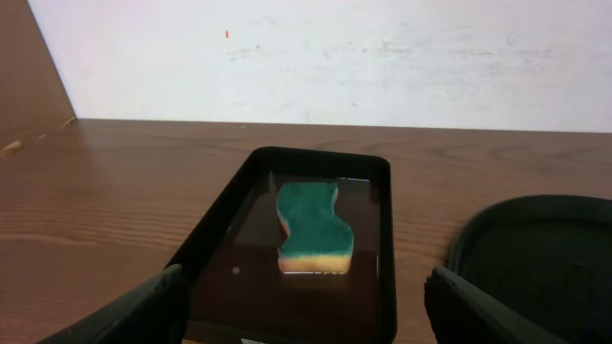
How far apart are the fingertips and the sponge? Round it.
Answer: 20 cm
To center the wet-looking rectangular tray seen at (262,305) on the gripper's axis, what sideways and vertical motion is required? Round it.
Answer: left 4 cm, then down 15 cm
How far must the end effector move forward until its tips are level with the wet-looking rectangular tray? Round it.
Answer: 12 cm
